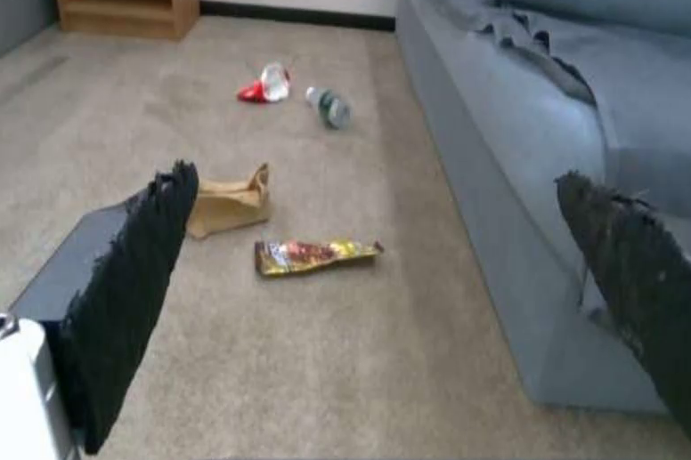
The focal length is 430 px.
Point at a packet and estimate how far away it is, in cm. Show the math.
Location: (315, 255)
Edge pixels: (255, 259), (372, 259)
Span in the image = 372 - 255 = 117 px
Physical span ≈ 20.6 cm
Depth = focal length × physical span / span in the image = 430 × 20.6 / 117 = 75.7 cm
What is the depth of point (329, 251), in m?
0.756
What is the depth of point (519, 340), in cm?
60.1
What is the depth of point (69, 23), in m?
1.496
